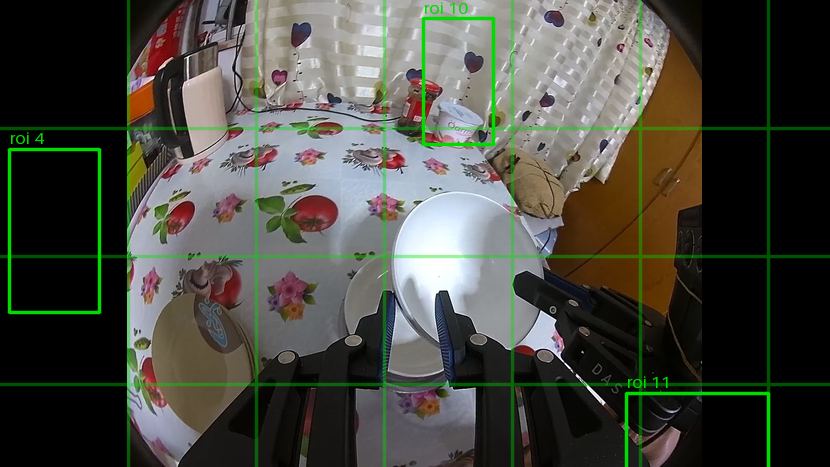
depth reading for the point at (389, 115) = 53.5 centimetres.
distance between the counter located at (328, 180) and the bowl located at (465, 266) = 25.6 centimetres.
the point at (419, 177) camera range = 39.4 centimetres.
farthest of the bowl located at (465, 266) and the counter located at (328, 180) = The counter.
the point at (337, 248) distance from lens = 26.1 centimetres.
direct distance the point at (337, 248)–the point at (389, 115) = 43.6 centimetres.
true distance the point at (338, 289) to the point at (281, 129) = 38.4 centimetres.
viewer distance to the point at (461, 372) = 6.4 centimetres.
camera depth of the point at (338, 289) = 23.1 centimetres.
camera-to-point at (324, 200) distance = 29.9 centimetres.
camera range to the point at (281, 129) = 38.1 centimetres.
